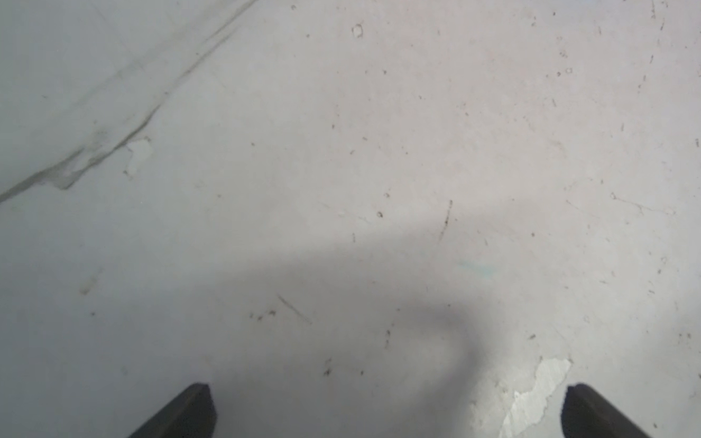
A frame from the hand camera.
The surface at <58, 237> or the surface at <546, 36>, farther from camera? -> The farther one is the surface at <546, 36>.
Estimate how far the surface at <237, 154> lies from the surface at <248, 242> in the physical scene. A rough figure will do. -> It comes to 25 mm.
What distance separates the surface at <248, 242> from the camera? A rough figure will do. -> The surface at <248, 242> sits about 110 mm away.
the depth at the surface at <250, 19>? A rough figure will do. -> It's about 115 mm away.
Along the viewing direction, how far away is the surface at <120, 145>? A rough figure will do. -> I'd estimate 108 mm.
